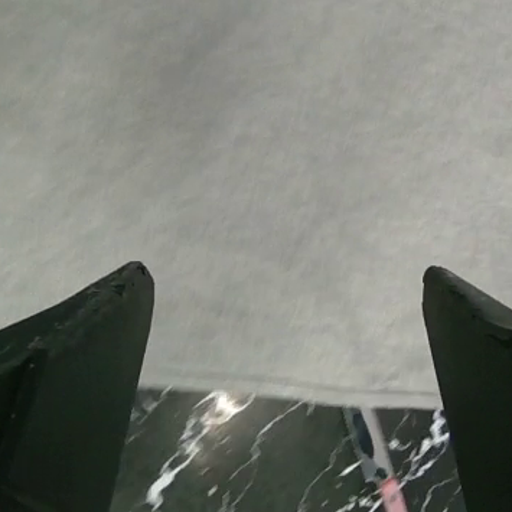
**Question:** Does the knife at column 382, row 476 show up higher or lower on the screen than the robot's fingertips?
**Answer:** lower

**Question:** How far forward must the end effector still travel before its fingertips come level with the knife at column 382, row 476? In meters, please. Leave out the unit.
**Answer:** 0.021

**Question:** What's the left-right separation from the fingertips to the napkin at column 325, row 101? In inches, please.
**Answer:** 0.6 to the right

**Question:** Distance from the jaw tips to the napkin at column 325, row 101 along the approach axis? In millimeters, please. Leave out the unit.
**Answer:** 144

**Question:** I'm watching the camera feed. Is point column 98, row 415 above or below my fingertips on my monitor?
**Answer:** below

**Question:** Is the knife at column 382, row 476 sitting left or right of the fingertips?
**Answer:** right

